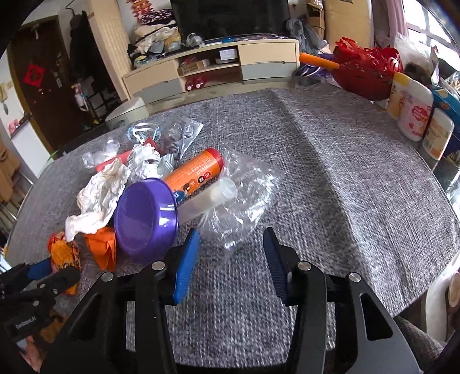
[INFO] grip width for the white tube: 13mm
